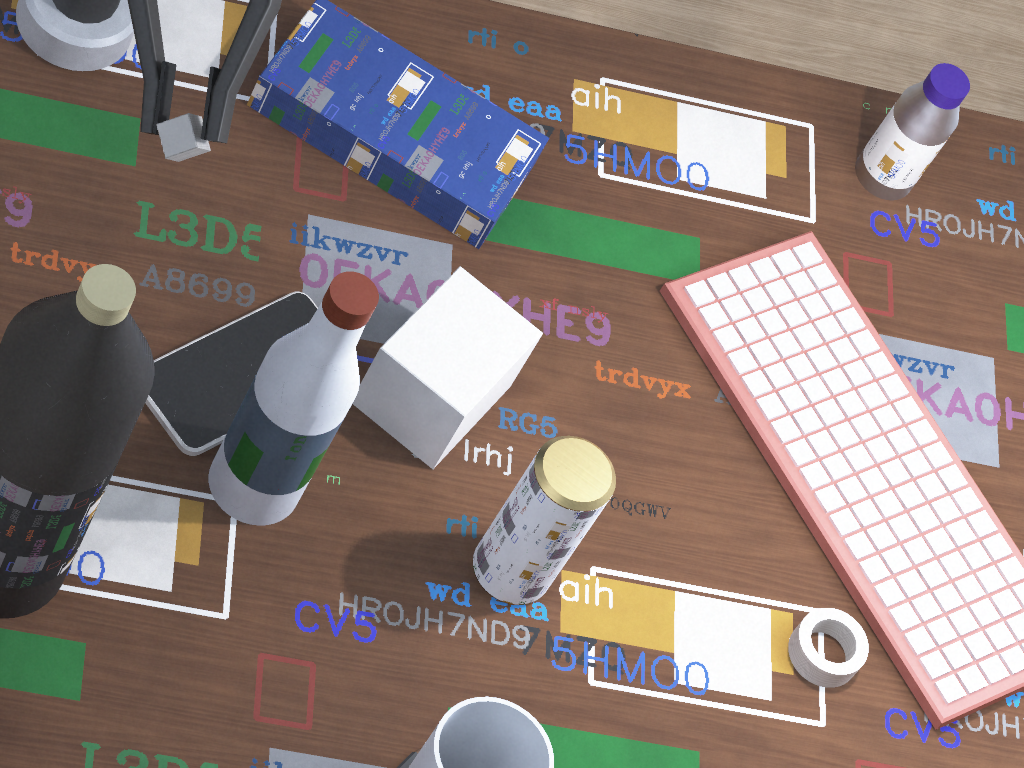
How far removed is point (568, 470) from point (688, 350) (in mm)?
272

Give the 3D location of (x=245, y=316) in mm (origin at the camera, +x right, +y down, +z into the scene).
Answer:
(-173, -44, 2386)

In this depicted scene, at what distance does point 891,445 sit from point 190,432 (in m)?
0.490

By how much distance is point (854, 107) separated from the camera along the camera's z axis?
8.715 feet

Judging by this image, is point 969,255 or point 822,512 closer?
point 822,512

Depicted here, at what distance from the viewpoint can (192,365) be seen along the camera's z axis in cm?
235.3

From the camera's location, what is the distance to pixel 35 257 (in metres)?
2.367

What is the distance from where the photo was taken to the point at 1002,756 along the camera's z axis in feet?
7.891

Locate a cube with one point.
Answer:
(182, 137)

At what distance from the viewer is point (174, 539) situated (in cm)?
229.2

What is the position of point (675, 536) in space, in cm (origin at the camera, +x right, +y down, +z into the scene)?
(10.8, 10.0, 241.3)

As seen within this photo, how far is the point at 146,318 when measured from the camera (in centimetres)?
237.0

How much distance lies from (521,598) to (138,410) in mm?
370

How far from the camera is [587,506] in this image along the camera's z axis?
2.242 m

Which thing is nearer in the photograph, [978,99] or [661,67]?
[661,67]

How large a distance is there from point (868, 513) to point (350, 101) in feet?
1.458

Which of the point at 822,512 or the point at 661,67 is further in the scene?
the point at 661,67

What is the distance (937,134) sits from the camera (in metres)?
2.555
